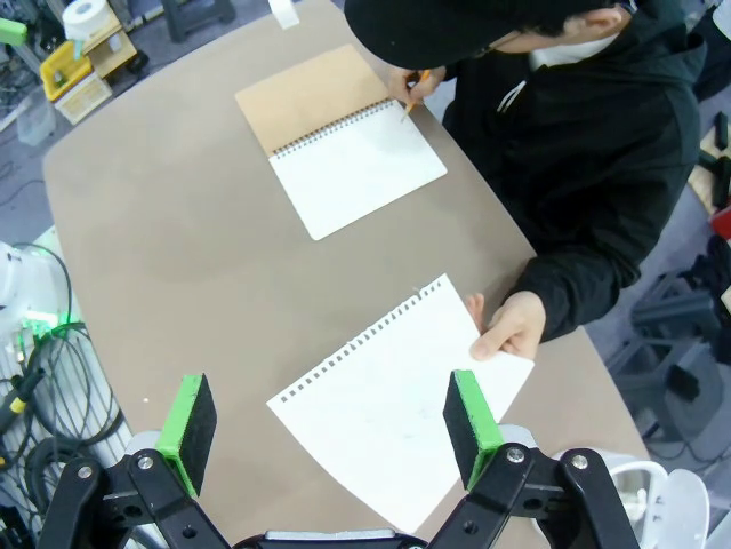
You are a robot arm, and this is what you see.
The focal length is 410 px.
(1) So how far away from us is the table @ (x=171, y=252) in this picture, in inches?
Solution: 20.7 inches
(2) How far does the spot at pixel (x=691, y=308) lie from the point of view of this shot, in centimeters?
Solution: 109.0 centimeters
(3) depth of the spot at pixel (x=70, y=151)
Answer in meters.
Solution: 0.559 meters
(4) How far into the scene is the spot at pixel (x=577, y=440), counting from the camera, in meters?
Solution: 0.482 meters
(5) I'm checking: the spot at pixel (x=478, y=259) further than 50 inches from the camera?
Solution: No
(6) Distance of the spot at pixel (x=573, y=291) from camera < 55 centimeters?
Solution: Yes
